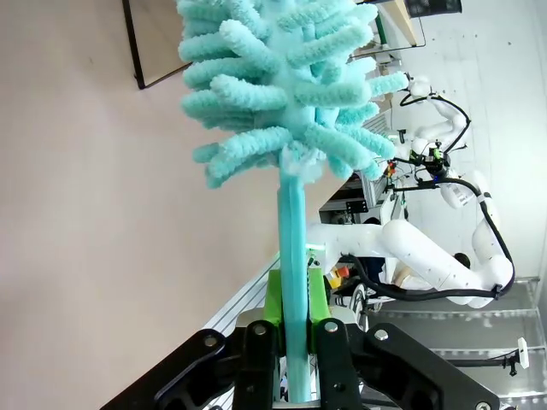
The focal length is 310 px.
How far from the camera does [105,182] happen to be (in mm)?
346

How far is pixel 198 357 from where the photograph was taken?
0.291 ft

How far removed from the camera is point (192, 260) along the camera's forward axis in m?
0.469

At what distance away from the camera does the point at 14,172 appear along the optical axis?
0.244m

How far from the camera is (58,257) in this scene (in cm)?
28.6

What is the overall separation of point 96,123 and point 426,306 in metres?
3.966

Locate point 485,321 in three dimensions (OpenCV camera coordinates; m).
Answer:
(2.446, 1.301, 2.853)

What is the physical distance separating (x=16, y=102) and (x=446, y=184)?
1.235 m

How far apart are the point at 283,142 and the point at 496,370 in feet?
11.371

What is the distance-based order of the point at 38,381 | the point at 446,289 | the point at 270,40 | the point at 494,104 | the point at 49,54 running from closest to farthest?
1. the point at 270,40
2. the point at 38,381
3. the point at 49,54
4. the point at 446,289
5. the point at 494,104

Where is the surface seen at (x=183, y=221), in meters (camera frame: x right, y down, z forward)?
(-0.138, 0.018, 0.458)

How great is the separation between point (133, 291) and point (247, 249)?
25.8cm

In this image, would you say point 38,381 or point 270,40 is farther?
point 38,381

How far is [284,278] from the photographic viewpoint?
0.379ft

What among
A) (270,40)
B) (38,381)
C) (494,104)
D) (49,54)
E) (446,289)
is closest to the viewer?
(270,40)

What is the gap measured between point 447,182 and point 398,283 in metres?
1.610

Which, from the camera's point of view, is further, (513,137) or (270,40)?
(513,137)

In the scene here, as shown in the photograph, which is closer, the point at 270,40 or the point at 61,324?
the point at 270,40

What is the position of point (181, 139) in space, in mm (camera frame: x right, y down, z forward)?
(-144, -108, 458)

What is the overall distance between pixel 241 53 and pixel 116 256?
0.339 m

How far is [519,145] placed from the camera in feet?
8.646

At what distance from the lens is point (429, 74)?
2.898 metres

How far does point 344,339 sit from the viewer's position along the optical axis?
0.095 metres
